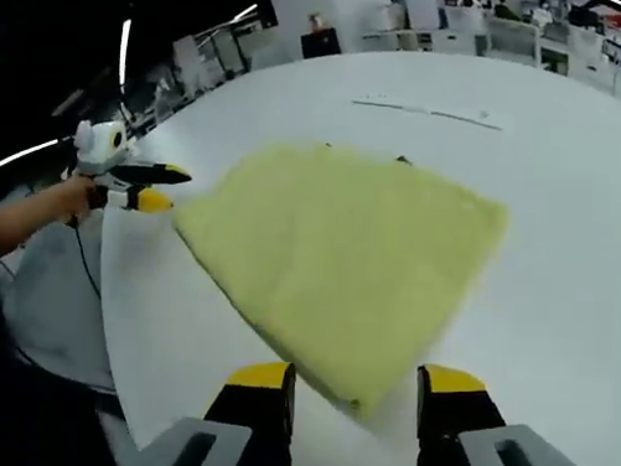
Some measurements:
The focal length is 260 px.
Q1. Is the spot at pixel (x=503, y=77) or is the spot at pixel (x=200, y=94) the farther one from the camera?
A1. spot at pixel (x=200, y=94)

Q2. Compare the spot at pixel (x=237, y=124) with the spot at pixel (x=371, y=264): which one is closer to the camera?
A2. spot at pixel (x=371, y=264)

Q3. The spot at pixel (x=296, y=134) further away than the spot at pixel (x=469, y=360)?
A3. yes

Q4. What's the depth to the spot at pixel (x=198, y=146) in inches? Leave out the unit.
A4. 23.7

